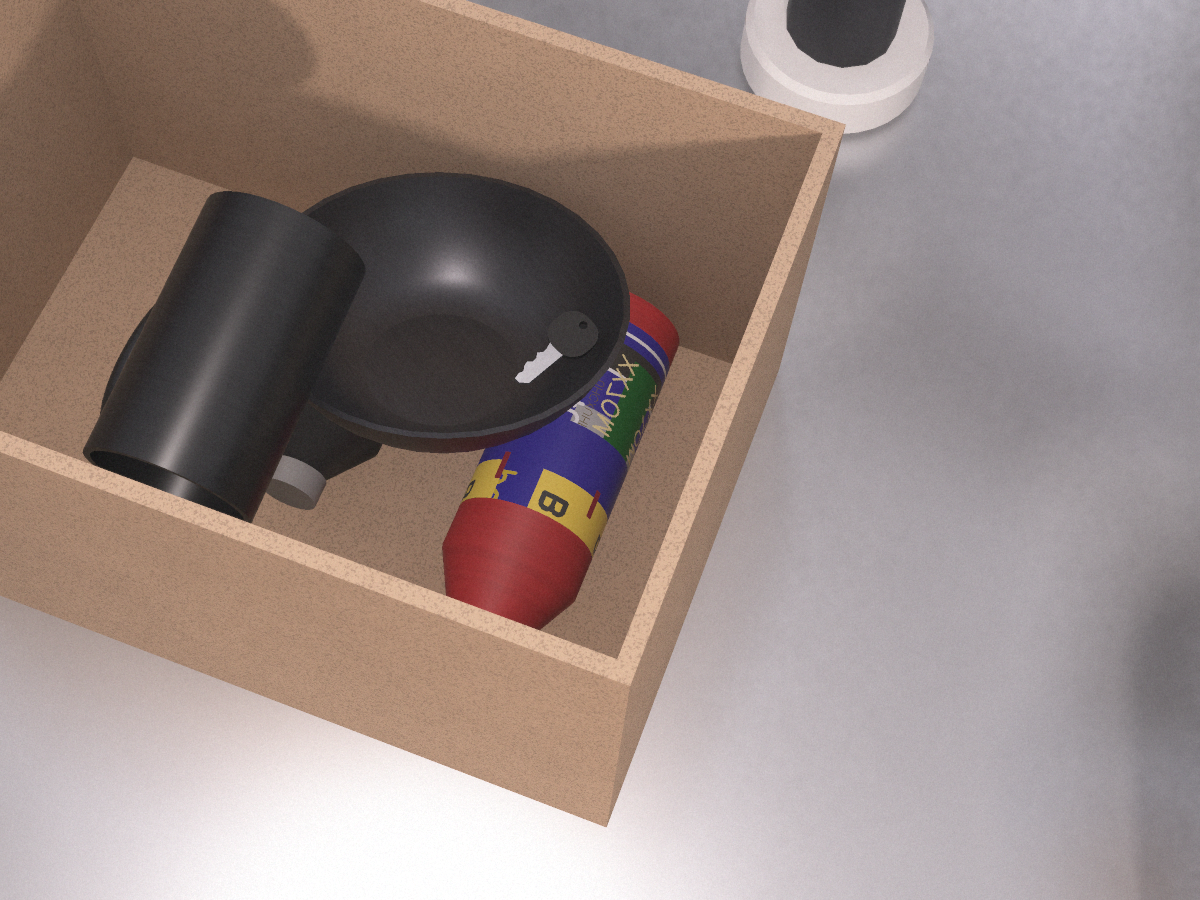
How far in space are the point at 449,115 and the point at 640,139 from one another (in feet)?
0.32

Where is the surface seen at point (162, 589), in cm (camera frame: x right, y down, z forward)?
(-18.4, 5.9, 74.9)

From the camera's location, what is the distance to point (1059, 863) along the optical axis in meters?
0.83

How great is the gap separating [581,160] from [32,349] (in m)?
0.32

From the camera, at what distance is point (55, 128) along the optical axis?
0.88 metres

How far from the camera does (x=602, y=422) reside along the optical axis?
2.775 ft

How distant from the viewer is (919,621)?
34.65 inches

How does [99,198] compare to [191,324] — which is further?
[99,198]

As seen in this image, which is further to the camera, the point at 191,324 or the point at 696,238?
the point at 696,238

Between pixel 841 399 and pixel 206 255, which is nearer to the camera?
pixel 206 255

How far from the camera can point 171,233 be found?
95.6 centimetres

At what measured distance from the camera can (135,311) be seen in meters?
0.94

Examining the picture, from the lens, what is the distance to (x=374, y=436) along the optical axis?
2.427 feet

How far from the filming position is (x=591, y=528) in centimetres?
83.7

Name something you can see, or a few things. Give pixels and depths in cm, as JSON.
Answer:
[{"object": "key", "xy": [562, 344], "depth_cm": 79.6}, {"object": "mug", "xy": [227, 354], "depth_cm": 67.7}]

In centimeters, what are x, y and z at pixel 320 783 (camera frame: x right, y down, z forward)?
(-13.2, 15.7, 83.6)

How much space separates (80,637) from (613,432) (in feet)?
0.91

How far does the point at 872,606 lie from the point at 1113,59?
0.38m
